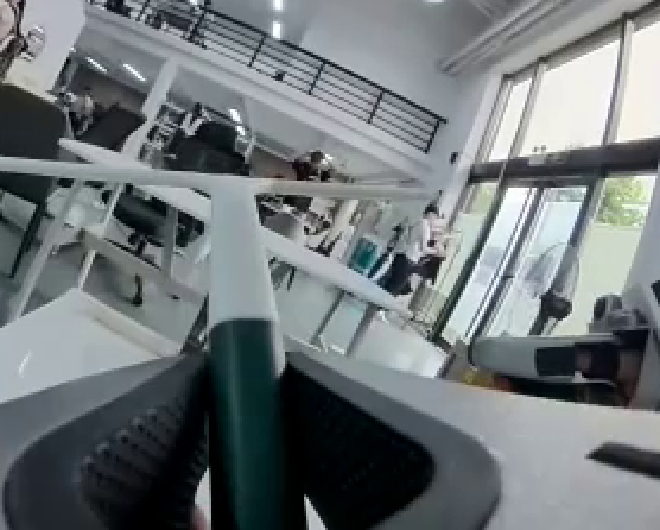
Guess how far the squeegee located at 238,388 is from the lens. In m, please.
Roughly 0.10 meters.
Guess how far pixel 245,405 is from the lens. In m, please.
Roughly 0.10 meters.
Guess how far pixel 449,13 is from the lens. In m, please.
Roughly 5.63 meters.
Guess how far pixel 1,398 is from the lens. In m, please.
Roughly 0.35 meters.
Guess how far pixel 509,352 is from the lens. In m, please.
Roughly 0.26 meters.
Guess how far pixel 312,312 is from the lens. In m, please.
Roughly 3.53 meters.
